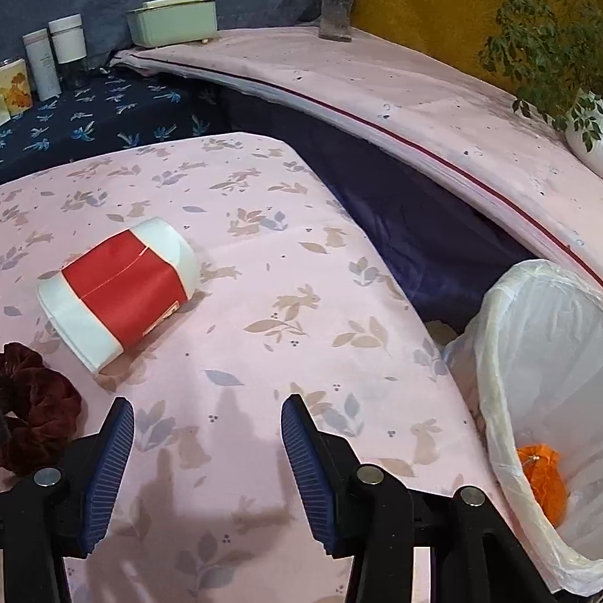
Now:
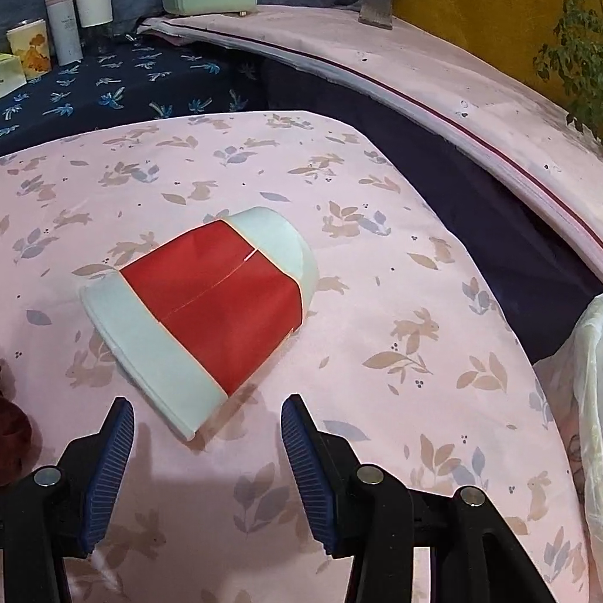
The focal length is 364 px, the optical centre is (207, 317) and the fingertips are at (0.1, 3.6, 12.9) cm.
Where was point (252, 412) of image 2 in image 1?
[152, 365]
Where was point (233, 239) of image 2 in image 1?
[133, 241]
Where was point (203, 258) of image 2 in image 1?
[114, 257]
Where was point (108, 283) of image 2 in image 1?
[53, 280]
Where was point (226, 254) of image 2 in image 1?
[128, 253]
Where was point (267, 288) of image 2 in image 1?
[153, 273]
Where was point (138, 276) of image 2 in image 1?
[72, 273]
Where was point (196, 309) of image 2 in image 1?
[106, 292]
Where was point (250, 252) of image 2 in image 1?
[143, 249]
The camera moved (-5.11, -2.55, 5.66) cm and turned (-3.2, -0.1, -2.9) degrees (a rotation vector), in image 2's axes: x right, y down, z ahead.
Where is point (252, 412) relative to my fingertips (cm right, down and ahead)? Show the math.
In image 1: (152, 365)
Lens distortion: small
Corrected for the turn = (152, 365) rotated by (3.2, 0.1, 2.9) degrees = (151, 342)
Disparity in x = 151 - 252 = -101 px
Pixels from centre = 151 - 207 = -56 px
Depth = (focal length · move right - pixels from centre · move ahead) / disparity = (364 · (-5.11) - (-56) · 5.66) / (-101) = (-1860.04 - (-316.96)) / (-101) = -1543.08 / (-101) = 15.3 cm
Right of the camera ≈ 2.0 cm
Down from the camera ≈ 4.1 cm
From the fingertips = (right, down, depth) - fingertips = (2.0, 4.1, 15.3) - (0.1, 3.6, 12.9) = (1.9, 0.5, 2.4) cm
If I closed now, would that point be between the fingertips? no
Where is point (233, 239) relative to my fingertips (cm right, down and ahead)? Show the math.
In image 1: (133, 241)
Lens distortion: small
Corrected for the turn = (133, 241) rotated by (3.2, 0.1, 2.9) degrees = (137, 216)
Disparity in x = 137 - 233 = -96 px
Pixels from centre = 137 - 207 = -70 px
Depth = (focal length · move right - pixels from centre · move ahead) / disparity = (364 · (-5.11) - (-70) · 5.66) / (-96) = (-1860.04 - (-396.2)) / (-96) = -1463.84 / (-96) = 15.2 cm
Right of the camera = (x - centre x) · depth / focal length = (233 - 207) · 15.2 / 364 = 1.1 cm
Down from the camera = (y - centre y) · depth / focal length = (239 - 317) · 15.2 / 364 = -3.3 cm
From the fingertips = (right, down, depth) - fingertips = (1.1, -3.3, 15.2) - (0.1, 3.6, 12.9) = (1.0, -6.9, 2.3) cm
If I closed now, would that point be between the fingertips? no
